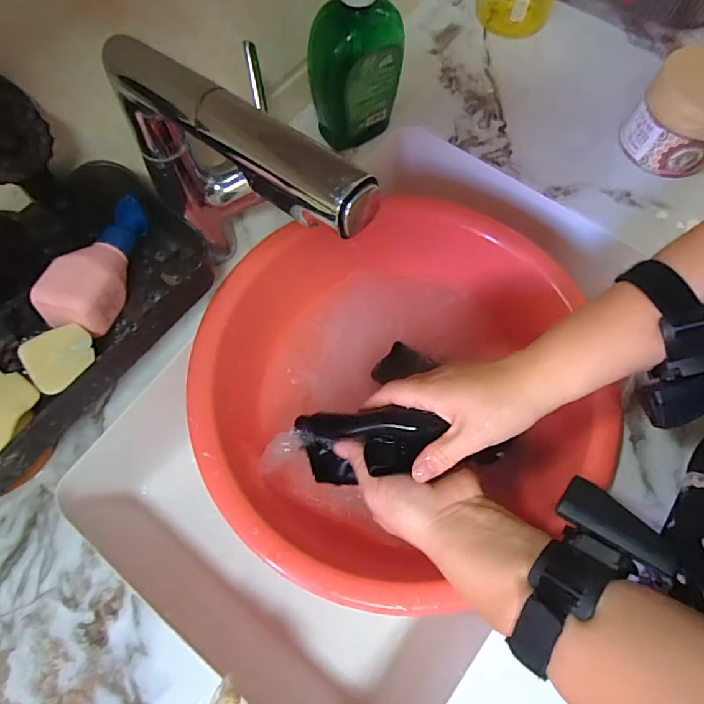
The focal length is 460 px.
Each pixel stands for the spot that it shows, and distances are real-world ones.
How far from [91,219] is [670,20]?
0.659m

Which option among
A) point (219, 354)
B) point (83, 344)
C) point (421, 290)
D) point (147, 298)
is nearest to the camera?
point (83, 344)

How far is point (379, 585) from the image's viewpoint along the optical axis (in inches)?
13.22

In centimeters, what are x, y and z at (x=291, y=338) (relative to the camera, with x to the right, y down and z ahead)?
(-6.3, -1.5, 48.7)

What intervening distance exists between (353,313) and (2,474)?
330 millimetres

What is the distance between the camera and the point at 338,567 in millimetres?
341

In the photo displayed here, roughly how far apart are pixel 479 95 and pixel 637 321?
0.369 m

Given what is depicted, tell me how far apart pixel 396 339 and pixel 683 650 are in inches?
13.85

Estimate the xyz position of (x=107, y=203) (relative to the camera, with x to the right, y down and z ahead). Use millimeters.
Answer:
(-181, -110, 344)

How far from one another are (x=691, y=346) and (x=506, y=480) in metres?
0.179

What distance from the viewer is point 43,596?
0.330 metres

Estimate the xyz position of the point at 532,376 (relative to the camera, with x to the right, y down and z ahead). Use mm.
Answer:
(122, 17, 314)

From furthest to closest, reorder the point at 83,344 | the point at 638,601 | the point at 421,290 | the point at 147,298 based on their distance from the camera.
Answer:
the point at 421,290 > the point at 147,298 > the point at 83,344 > the point at 638,601

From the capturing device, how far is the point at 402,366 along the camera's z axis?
479mm

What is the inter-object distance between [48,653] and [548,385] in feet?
1.263

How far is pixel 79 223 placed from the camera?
0.340 metres

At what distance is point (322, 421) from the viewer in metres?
0.370

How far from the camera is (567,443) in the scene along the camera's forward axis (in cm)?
38.9

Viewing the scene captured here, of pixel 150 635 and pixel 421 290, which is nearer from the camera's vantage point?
pixel 150 635

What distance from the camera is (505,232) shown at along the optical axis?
451mm

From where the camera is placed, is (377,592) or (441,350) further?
(441,350)

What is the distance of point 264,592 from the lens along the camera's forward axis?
0.433 meters

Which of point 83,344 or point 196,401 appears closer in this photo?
point 83,344
